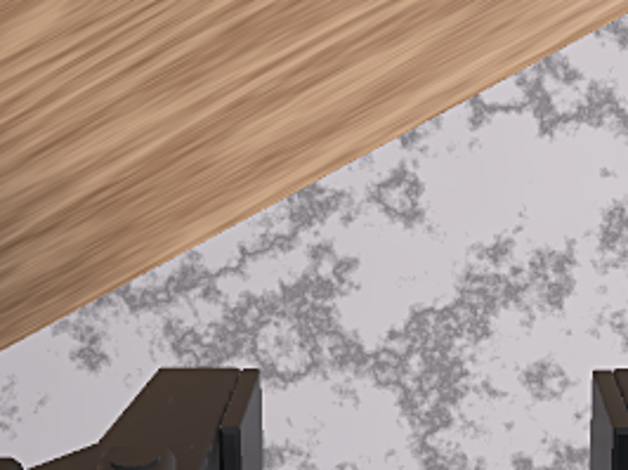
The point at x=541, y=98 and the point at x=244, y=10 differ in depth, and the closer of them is the point at x=244, y=10.
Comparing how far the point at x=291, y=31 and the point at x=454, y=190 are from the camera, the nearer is the point at x=291, y=31.
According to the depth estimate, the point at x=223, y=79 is 36 centimeters from the camera.
